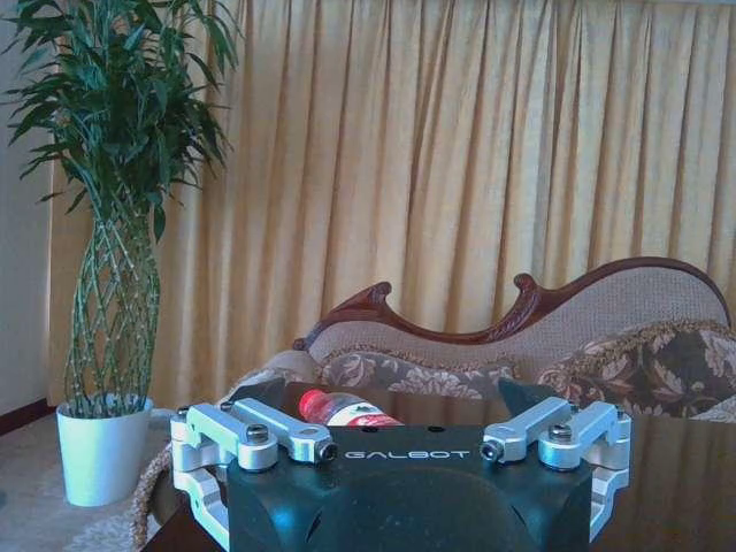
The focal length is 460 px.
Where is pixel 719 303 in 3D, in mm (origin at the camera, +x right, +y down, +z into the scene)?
(1344, 80, 1727)

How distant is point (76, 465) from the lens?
5.422 feet

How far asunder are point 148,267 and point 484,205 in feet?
5.170

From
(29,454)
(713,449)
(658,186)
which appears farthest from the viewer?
(658,186)

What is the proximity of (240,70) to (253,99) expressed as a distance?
0.160m

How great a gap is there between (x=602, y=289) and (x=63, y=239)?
2.615 m

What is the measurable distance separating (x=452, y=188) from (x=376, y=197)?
1.276 ft

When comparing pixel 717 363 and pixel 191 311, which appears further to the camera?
pixel 191 311

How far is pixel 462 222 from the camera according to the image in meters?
2.315

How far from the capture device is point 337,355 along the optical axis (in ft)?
5.194

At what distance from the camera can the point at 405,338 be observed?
1.772 metres

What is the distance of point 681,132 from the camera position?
225.7 centimetres

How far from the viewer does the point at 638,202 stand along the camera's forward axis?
2.290m

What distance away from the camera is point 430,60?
7.484 feet

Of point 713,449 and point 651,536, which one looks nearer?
point 651,536

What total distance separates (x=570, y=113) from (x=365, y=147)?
3.461 ft

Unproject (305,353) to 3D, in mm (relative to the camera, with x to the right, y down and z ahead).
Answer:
(-253, 281, 1784)

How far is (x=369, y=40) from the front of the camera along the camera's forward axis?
2.289 meters

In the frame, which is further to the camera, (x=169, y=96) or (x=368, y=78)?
(x=368, y=78)

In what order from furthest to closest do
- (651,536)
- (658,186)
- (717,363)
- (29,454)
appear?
(658,186) → (29,454) → (717,363) → (651,536)

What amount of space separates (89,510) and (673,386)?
2.084 m

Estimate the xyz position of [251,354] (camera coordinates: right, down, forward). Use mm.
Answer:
(-627, 385, 2401)

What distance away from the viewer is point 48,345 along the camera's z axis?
7.924 ft
